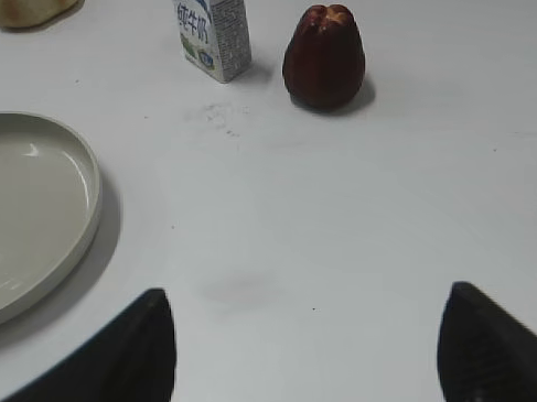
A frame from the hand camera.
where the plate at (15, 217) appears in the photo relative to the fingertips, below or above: above
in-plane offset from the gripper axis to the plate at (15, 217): left by 223 mm; down by 102 mm
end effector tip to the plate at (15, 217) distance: 383 mm
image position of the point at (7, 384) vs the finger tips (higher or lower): lower
